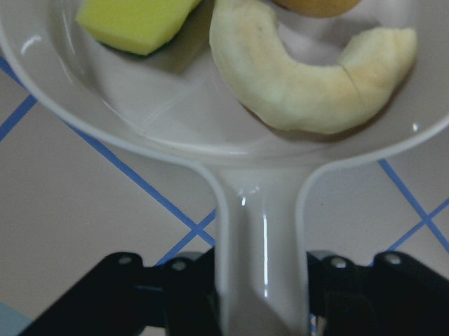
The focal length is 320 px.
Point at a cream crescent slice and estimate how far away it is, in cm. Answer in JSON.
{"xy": [293, 94], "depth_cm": 14.6}
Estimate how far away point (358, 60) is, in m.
0.152
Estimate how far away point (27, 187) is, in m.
0.357
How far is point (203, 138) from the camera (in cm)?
17.4
